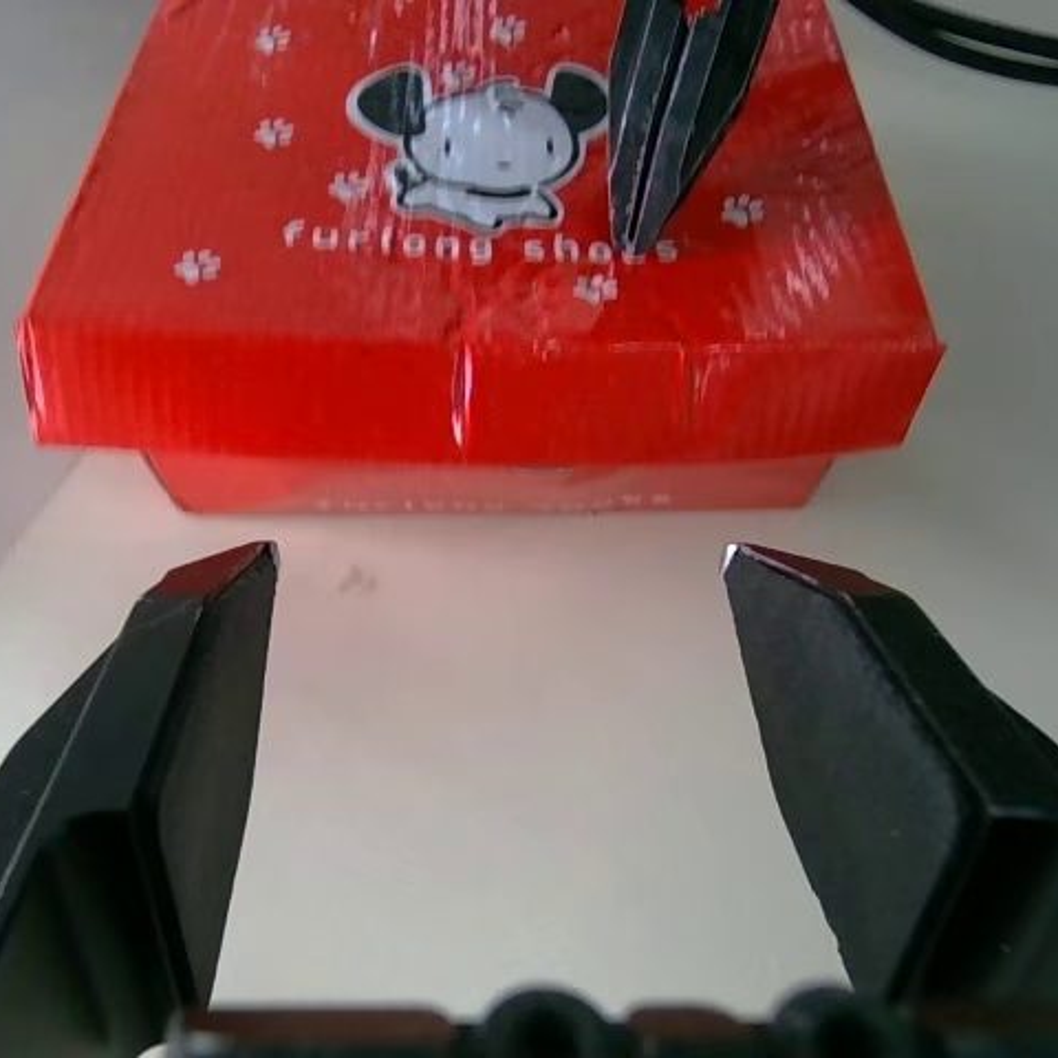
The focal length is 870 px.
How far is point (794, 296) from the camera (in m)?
0.192
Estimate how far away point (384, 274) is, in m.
0.197
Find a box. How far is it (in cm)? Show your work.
Pixel: (336, 287)
Edges: (51, 255), (909, 255)
Apparent size = 909 - 51 = 858 px
True size ≈ 19.8 cm
Distance from the camera = focal length × true size / apparent size = 870 × 19.8 / 858 = 20.1 cm
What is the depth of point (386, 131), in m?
0.223
